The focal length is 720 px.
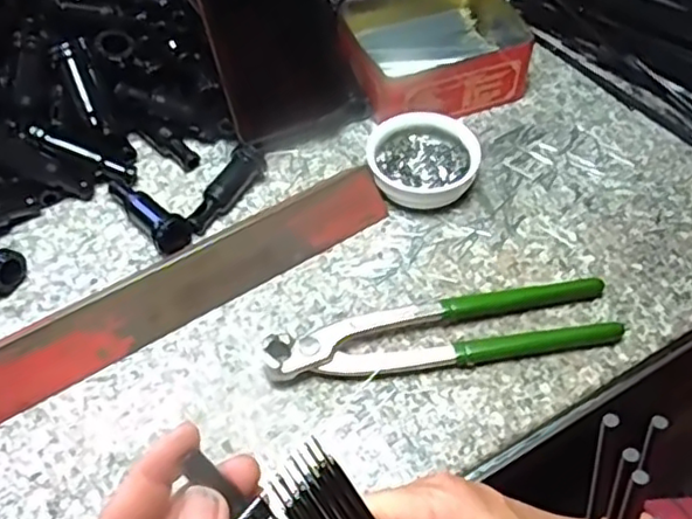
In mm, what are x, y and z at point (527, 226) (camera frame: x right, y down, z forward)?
(118, -21, 464)

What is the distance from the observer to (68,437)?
0.378 meters

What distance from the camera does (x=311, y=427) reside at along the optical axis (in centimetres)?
37.8

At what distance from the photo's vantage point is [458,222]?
1.528 ft

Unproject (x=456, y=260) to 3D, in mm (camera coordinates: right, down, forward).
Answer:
(69, 1, 448)

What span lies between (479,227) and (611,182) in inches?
4.06

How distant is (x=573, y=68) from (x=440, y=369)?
0.295m

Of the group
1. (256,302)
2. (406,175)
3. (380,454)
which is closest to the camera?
(380,454)

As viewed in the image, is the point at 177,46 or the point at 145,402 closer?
the point at 145,402

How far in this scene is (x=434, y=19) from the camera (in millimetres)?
583

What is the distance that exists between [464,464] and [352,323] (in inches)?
3.90

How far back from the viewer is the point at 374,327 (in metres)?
0.404

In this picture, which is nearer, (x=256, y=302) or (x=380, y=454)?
(x=380, y=454)

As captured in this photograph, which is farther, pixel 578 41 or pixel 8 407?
pixel 578 41

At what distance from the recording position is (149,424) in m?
0.381

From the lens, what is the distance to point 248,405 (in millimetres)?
387

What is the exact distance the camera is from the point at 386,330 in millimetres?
413

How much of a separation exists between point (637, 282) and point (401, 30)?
266 mm

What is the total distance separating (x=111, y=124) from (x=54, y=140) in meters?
0.036

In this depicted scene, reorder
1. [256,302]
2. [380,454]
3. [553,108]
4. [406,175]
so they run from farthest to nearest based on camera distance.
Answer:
[553,108] → [406,175] → [256,302] → [380,454]

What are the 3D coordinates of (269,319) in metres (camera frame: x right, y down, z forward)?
(-0.044, 0.035, 0.421)

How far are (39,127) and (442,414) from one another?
308 mm

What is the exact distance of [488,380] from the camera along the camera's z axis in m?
0.393
